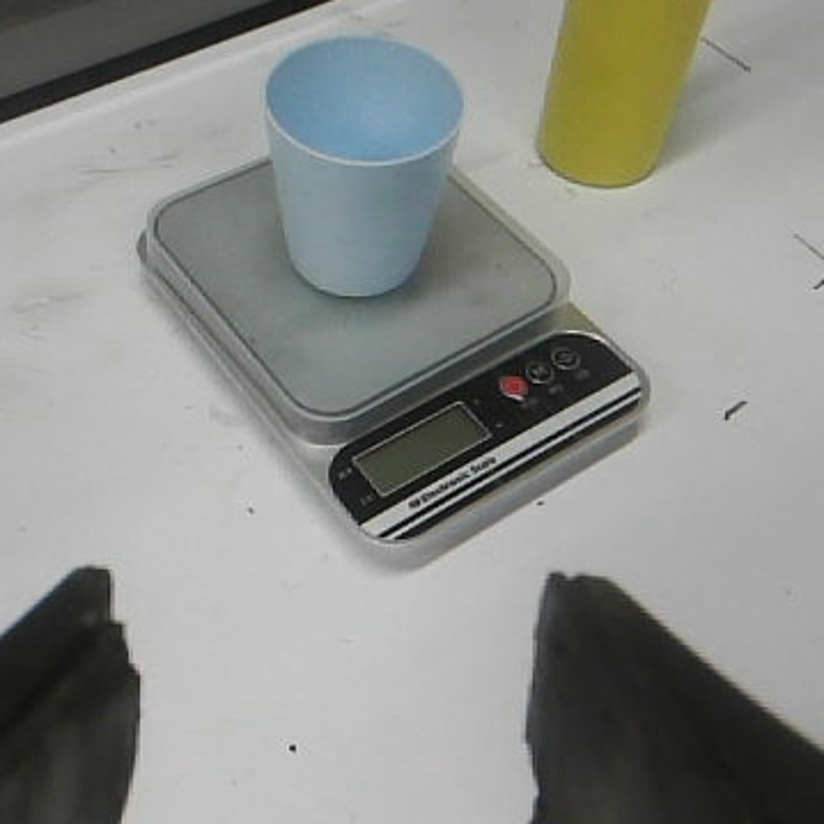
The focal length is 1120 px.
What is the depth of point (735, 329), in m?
0.52
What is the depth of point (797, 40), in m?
0.67
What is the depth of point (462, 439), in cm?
44.5
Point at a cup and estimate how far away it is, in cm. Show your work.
Position in the image: (363, 111)
Endpoints: (363, 37), (363, 294)
Size in the image = 294 - 37 = 257 px
Physical size ≈ 10.0 cm
Depth = focal length * physical size / size in the image = 1120 * 10.0 / 257 = 43.6 cm
